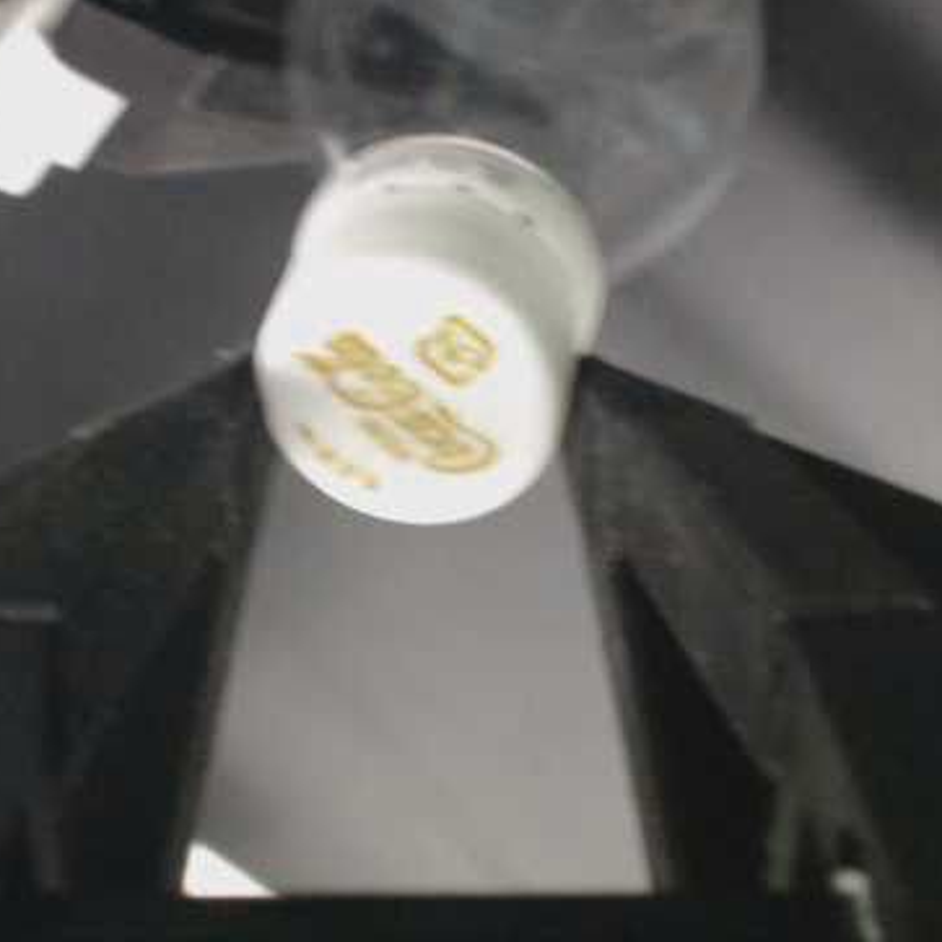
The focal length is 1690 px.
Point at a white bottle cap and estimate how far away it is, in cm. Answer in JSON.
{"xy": [429, 325], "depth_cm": 15.3}
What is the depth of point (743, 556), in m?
0.099
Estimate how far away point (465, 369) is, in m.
0.154
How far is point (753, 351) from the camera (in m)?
0.370
